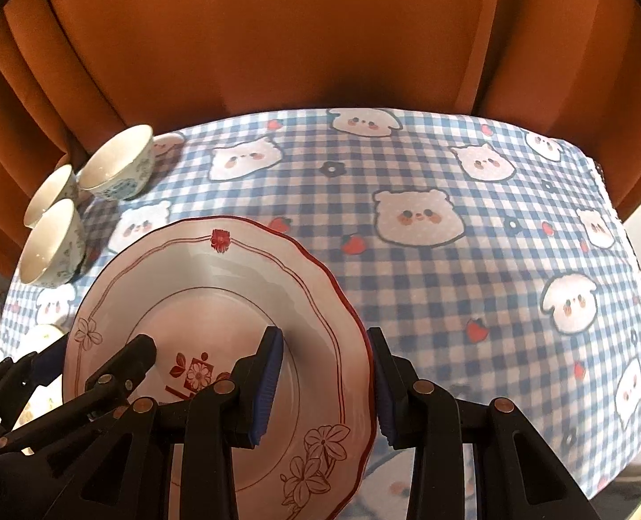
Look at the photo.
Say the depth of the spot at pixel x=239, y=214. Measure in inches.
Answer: approximately 11.3in
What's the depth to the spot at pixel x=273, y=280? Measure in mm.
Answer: approximately 125mm
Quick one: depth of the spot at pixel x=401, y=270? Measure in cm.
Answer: approximately 24.6cm
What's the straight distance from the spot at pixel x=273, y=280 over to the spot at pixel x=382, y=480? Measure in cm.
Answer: approximately 17.8cm
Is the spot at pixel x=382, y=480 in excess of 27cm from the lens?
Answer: no
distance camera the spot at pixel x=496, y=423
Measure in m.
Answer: approximately 0.055m
